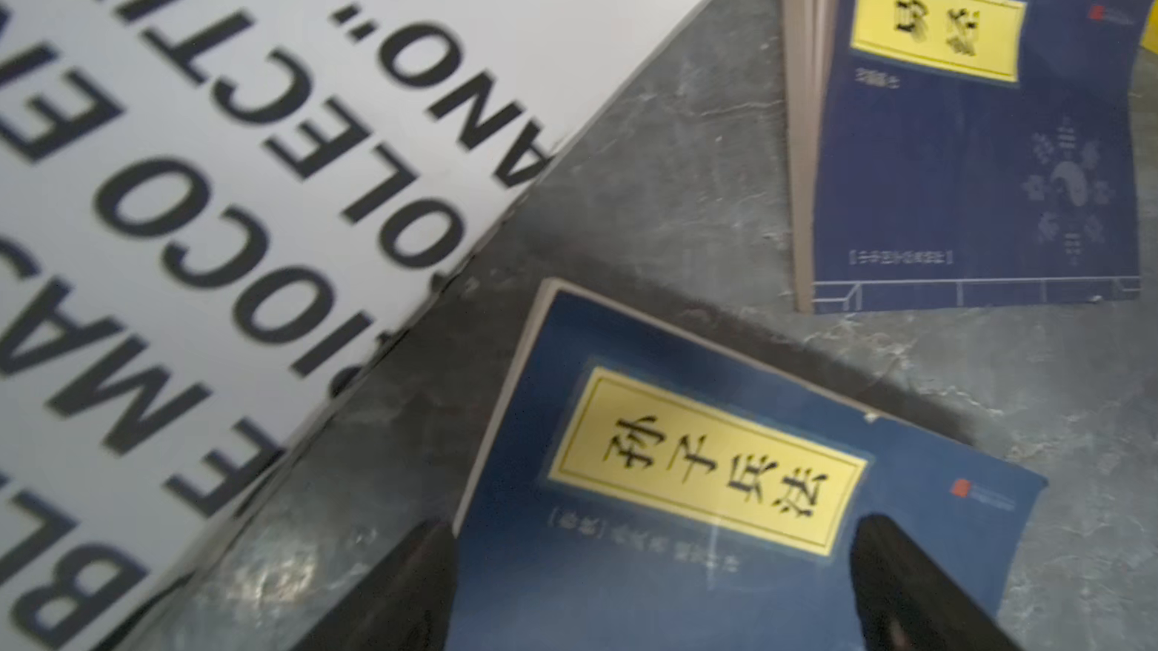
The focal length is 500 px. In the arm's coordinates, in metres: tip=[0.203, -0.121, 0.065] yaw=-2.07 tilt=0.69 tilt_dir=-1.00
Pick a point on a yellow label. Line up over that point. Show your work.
Yellow label: pixel (652, 449)
Going straight down, the gripper lands at: (585, 495)
Offset right in the picture ≈ 0.018 m
Offset up in the picture ≈ 0.010 m
Picture right, in the arm's axes = (cos(yaw), sin(yaw)) = (cos(-2.07), sin(-2.07)) = (-0.479, -0.878)
Picture up, in the arm's axes = (-sin(yaw), cos(yaw)) = (0.878, -0.479)
Move = offset right · picture right + offset up · picture up = 0.018 · (-0.479, -0.878) + 0.010 · (0.878, -0.479) = (0.000, -0.021) m
Goal = tip + move = (0.203, -0.121) + (0.000, -0.021) = (0.203, -0.142) m
Distance to move = √(0.000² + (-0.021)²) = 0.021 m
Already lined up (within 0.02 m)? 0.021 ≥ 0.02, so no
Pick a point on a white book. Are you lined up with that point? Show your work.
White book: pixel (272, 45)
Going straight down, the gripper lands at: (585, 495)
Offset right in the picture ≈ -0.067 m
Offset up in the picture ≈ 0.088 m
Picture right, in the arm's axes = (cos(yaw), sin(yaw)) = (cos(-2.07), sin(-2.07)) = (-0.479, -0.878)
Picture up, in the arm's axes = (-sin(yaw), cos(yaw)) = (0.878, -0.479)
Move = offset right · picture right + offset up · picture up = -0.067 · (-0.479, -0.878) + 0.088 · (0.878, -0.479) = (0.109, 0.017) m
Goal = tip + move = (0.203, -0.121) + (0.109, 0.017) = (0.312, -0.104) m
Distance to move = √(0.109² + 0.017²) = 0.110 m
Lined up (within 0.02 m)? 0.110 ≥ 0.02, so no
